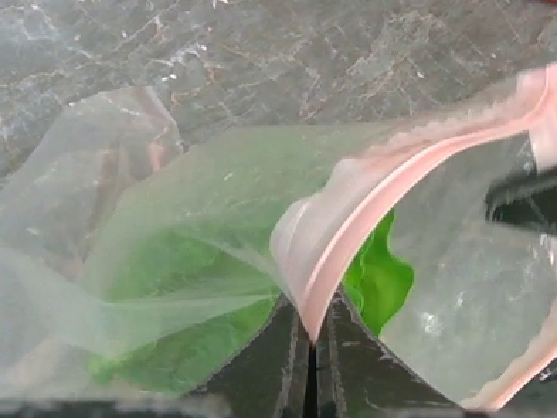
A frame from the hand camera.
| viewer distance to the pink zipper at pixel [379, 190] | 13.4 centimetres |
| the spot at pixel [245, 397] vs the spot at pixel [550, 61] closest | the spot at pixel [245, 397] |
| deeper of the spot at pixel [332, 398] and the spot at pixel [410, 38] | the spot at pixel [410, 38] |
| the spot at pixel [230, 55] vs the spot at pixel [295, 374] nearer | the spot at pixel [295, 374] |
